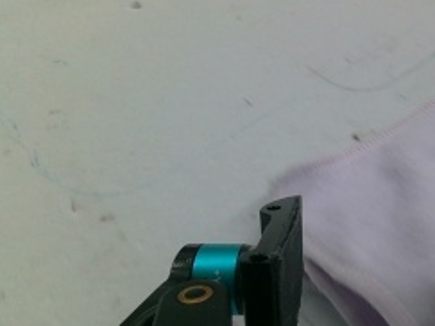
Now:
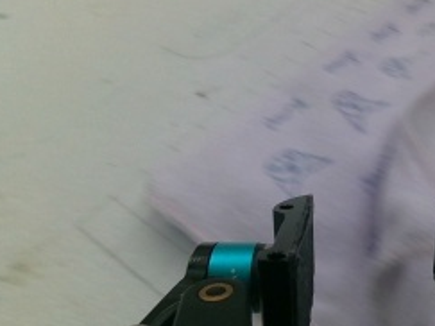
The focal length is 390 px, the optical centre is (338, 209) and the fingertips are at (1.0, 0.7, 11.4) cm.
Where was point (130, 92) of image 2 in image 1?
[273, 119]
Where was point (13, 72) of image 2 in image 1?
[146, 75]
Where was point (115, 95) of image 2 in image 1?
[256, 122]
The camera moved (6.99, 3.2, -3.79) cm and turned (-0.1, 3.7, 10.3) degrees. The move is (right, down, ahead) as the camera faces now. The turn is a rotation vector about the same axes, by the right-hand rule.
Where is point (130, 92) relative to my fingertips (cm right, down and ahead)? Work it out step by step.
In image 1: (273, 119)
Lens distortion: small
With the camera's turn undone = (273, 119) rotated by (0.1, -3.7, -10.3) degrees = (231, 133)
Shift in x = 231 − 130 = 101 px
Pixels from centre = 231 − 338 = -107 px
Depth = (focal length × move right − pixels from centre × move ahead) ÷ shift = (390 × 6.99 − (-107) × (-3.79)) ÷ 101 = (2726.1 − 405.53) ÷ 101 = 2320.57 ÷ 101 = 23.0 cm
Right of the camera ≈ -12.4 cm
Down from the camera ≈ -7.0 cm
Offset = (right, down, depth) − fingertips = (-12.4, -7.0, 23.0) − (1.0, 0.7, 11.4) = (-13.4, -7.7, 11.6) cm
Would the fingertips close on that exact spot? no
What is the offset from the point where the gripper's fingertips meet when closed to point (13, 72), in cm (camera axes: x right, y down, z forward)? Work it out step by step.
In image 1: (146, 75)
Lens distortion: small
With the camera's turn undone = (146, 75) rotated by (0.1, -3.7, -10.3) degrees = (92, 109)
Shift in x = 92 − 13 = 79 px
Pixels from centre = 92 − 338 = -246 px
Depth = (focal length × move right − pixels from centre × move ahead) ÷ shift = (390 × 6.99 − (-246) × (-3.79)) ÷ 79 = (2726.1 − 932.34) ÷ 79 = 1793.76 ÷ 79 = 22.7 cm
Right of the camera ≈ -19.1 cm
Down from the camera ≈ -8.1 cm
Offset = (right, down, depth) − fingertips = (-19.1, -8.1, 22.7) − (1.0, 0.7, 11.4) = (-20.1, -8.8, 11.3) cm
Would the fingertips close on that exact spot? no
